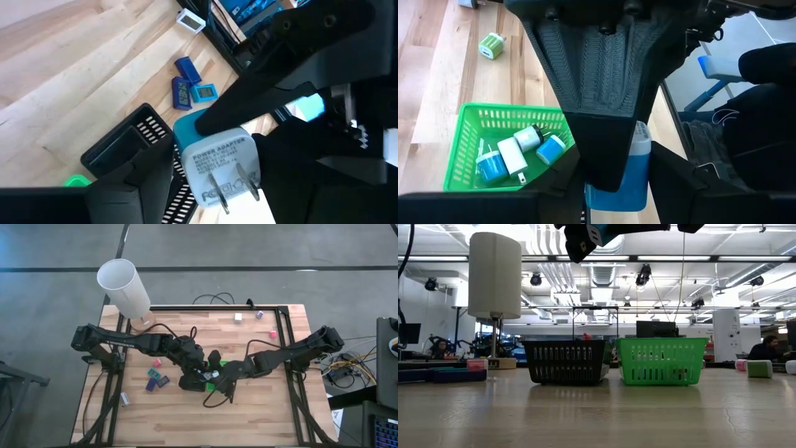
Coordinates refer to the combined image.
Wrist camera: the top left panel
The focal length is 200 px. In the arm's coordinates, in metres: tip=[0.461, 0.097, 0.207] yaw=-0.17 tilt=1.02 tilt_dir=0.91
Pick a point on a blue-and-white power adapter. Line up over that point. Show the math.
Blue-and-white power adapter: pixel (217, 163)
Where the gripper would land: (104, 187)
Error right in the picture ~ -0.015 m, after correcting for the viewing angle (in raw pixels, the point is right of the landing spot)
Error up in the picture ~ -0.015 m, after correcting for the viewing angle (in raw pixels, the point is above the landing spot)
Picture right, in the arm's axes = (cos(yaw), sin(yaw)) = (cos(-0.17), sin(-0.17)) = (0.986, -0.169)
Picture up, in the arm's axes = (-sin(yaw), cos(yaw)) = (0.169, 0.986)
Move = error right * picture right + error up * picture up = -0.015 * (0.986, -0.169) + (-0.015) * (0.169, 0.986) = (-0.017, -0.012) m
Goal = tip + move = (0.461, 0.097) + (-0.017, -0.012) = (0.444, 0.085) m
Length of the move = sqrt((-0.017)**2 + (-0.012)**2) = 0.021 m
Lined up already (within 0.02 m)? 0.021 >= 0.02, so no
